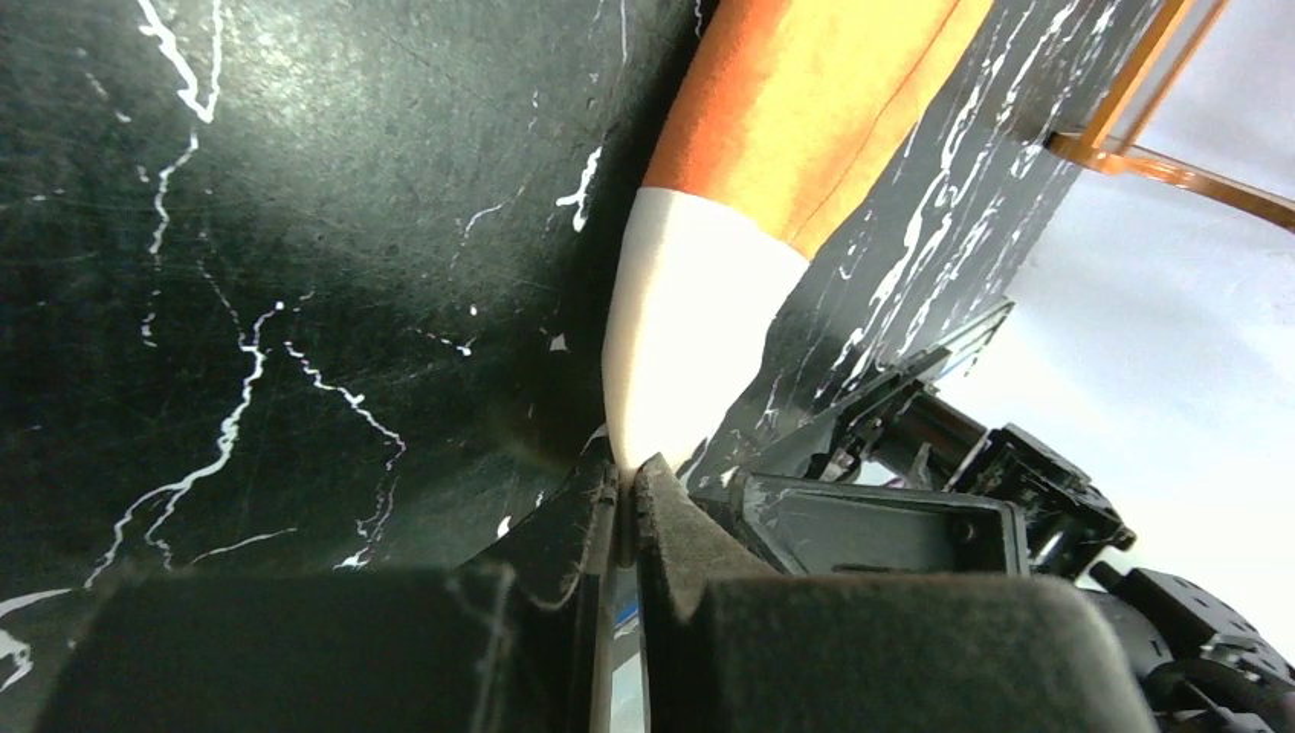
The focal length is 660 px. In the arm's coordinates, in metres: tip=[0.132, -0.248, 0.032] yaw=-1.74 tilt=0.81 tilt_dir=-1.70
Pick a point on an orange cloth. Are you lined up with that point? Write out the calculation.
Orange cloth: pixel (816, 72)
Spot straight below the gripper: (565, 403)
Gap right in the image ≈ 0.054 m
Gap up in the image ≈ 0.068 m
Image right, in the arm's axes = (cos(yaw), sin(yaw)) = (cos(-1.74), sin(-1.74)) = (-0.168, -0.986)
Image up, in the arm's axes = (-sin(yaw), cos(yaw)) = (0.986, -0.168)
Move = gap right · image right + gap up · image up = 0.054 · (-0.168, -0.986) + 0.068 · (0.986, -0.168) = (0.058, -0.065) m
New position = tip + move = (0.132, -0.248) + (0.058, -0.065) = (0.190, -0.313) m
Distance to move = √(0.058² + (-0.065)²) = 0.087 m
Lined up (within 0.02 m)? 0.087 ≥ 0.02, so no
